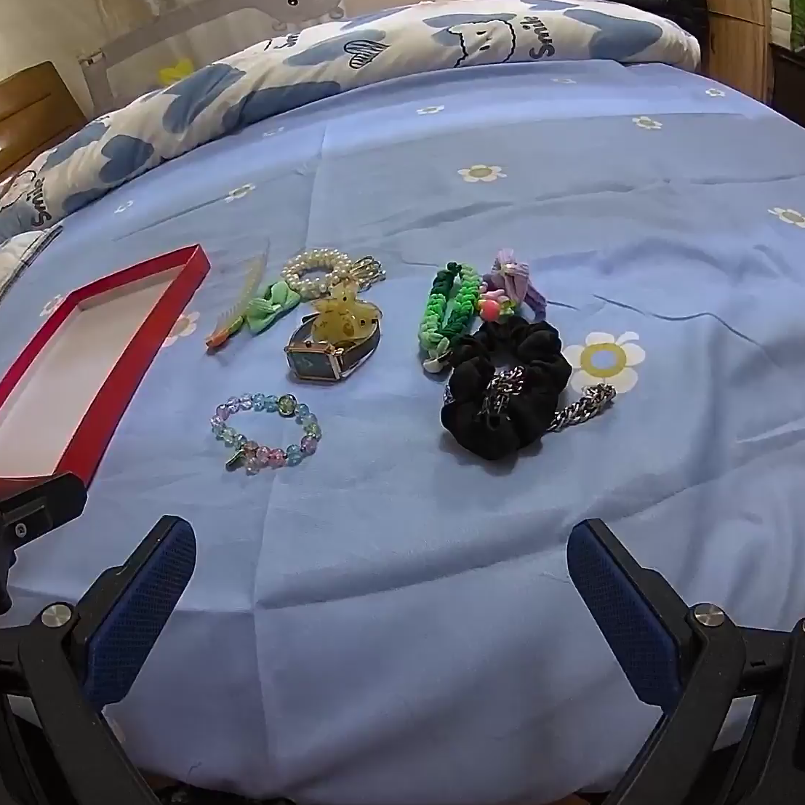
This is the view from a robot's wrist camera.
The comb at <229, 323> is the destination. Which way should the black scrunchie be pushed: left or right?
=> Left
Is the black scrunchie small enough across to fit between gripper fingers set to 0.027 metres? True or false?
=> False
Is the black scrunchie found to the left or right of the red tray at <51, 418> in this wrist-cam image?
=> Right
